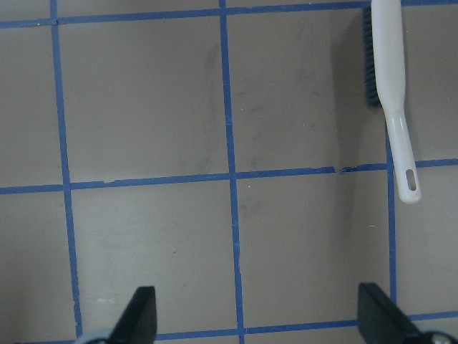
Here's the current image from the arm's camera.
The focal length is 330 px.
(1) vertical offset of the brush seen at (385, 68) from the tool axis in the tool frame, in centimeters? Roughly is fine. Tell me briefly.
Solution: The gripper should go 17 cm up.
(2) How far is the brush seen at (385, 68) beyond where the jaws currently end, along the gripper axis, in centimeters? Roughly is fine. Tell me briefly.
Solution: 29 cm.
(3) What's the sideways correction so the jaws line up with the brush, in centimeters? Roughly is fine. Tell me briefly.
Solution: Probably 19 cm right.
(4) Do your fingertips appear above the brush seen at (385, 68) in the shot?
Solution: No.
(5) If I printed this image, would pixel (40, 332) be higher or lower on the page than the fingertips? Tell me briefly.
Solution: Pixel (40, 332) is lower in the image.
